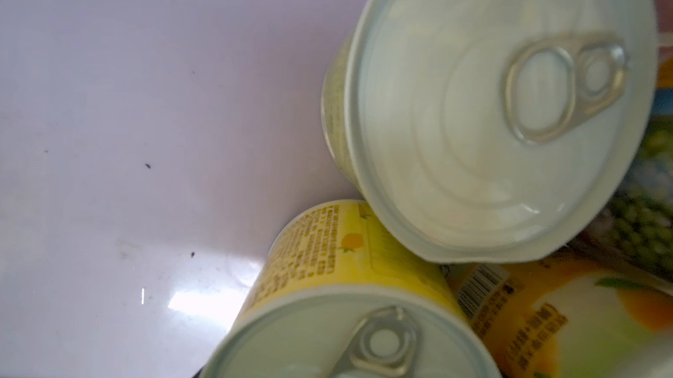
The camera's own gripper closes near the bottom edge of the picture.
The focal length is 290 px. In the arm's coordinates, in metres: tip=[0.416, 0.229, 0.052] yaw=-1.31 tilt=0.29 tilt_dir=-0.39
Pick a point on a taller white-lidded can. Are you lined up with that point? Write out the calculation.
Taller white-lidded can: pixel (488, 89)
Where the gripper would land: (347, 366)
Offset right in the picture ≈ 0.027 m
Offset up in the picture ≈ 0.079 m
Picture right, in the arm's axes = (cos(yaw), sin(yaw)) = (cos(-1.31), sin(-1.31)) = (0.258, -0.966)
Picture up, in the arm's axes = (-sin(yaw), cos(yaw)) = (0.966, 0.258)
Move = offset right * picture right + offset up * picture up = 0.027 * (0.258, -0.966) + 0.079 * (0.966, 0.258) = (0.083, -0.006) m
New position = tip + move = (0.416, 0.229) + (0.083, -0.006) = (0.499, 0.223) m
Length of the move = sqrt(0.083^2 + (-0.006)^2) = 0.083 m
Lined up (within 0.02 m)? 0.083 >= 0.02, so no
